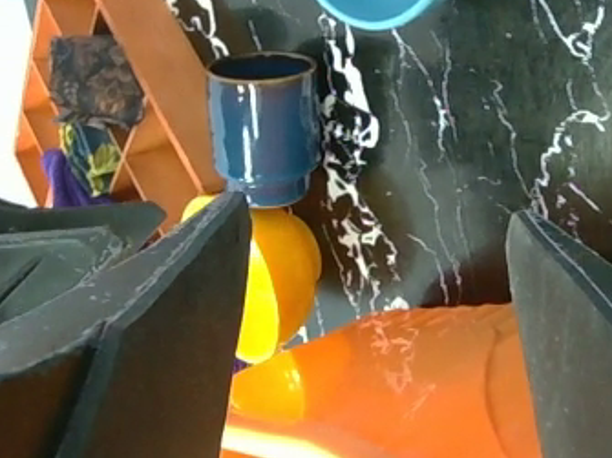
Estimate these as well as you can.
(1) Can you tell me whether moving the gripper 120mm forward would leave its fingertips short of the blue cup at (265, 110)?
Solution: Yes
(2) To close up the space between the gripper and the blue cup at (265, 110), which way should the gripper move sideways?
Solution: Left
